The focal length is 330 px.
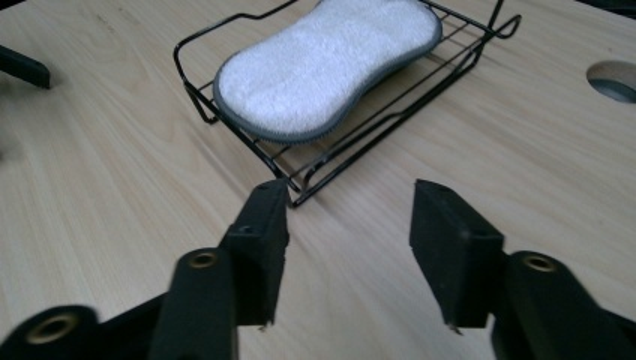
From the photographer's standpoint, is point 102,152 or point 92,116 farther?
point 92,116

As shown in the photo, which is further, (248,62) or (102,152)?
(102,152)

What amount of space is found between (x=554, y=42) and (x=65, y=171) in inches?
15.92

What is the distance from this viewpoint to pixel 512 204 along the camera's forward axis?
0.639 feet

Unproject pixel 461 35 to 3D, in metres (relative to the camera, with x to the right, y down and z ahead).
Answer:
(0.128, -0.129, 0.289)

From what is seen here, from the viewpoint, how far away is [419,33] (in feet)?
0.730

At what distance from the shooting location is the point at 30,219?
0.725 ft

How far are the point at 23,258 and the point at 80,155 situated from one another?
82mm

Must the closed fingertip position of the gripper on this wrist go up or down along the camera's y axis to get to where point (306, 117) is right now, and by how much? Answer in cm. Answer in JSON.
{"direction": "up", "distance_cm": 4.1}

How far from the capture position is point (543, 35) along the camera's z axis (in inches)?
10.97

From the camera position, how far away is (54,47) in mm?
338

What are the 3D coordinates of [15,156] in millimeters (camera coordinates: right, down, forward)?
(-238, -18, 256)

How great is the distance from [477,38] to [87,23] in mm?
406

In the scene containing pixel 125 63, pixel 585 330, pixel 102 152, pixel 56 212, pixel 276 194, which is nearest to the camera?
pixel 585 330

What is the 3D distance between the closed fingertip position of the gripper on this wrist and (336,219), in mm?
90

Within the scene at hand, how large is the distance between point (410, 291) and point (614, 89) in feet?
0.769

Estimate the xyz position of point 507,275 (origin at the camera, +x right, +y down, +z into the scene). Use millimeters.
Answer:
(39, 20, 67)

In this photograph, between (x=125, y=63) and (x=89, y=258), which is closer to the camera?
(x=89, y=258)

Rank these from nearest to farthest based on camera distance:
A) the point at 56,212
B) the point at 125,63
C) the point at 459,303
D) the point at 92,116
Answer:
1. the point at 459,303
2. the point at 56,212
3. the point at 92,116
4. the point at 125,63

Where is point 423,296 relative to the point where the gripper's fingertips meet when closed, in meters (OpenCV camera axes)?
(0.047, 0.055, 0.059)

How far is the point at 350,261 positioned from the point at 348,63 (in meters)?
0.119

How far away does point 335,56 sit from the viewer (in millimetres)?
205

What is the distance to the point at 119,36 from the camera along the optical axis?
33.7 cm

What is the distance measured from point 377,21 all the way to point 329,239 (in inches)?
5.99

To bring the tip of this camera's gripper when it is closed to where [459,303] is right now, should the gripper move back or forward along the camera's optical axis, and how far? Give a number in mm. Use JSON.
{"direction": "back", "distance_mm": 40}

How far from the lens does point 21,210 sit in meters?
0.226

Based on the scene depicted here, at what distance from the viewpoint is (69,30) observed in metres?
0.353
